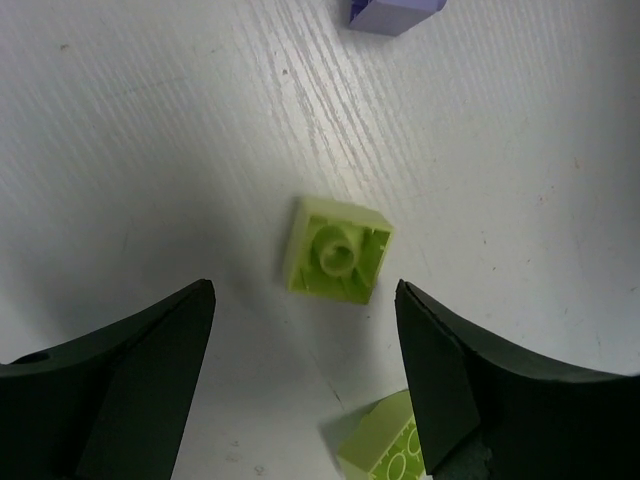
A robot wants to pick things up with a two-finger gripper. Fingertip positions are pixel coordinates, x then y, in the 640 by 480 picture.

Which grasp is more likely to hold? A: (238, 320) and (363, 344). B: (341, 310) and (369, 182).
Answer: B

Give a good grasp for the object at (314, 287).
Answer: [[263, 226], [393, 259]]

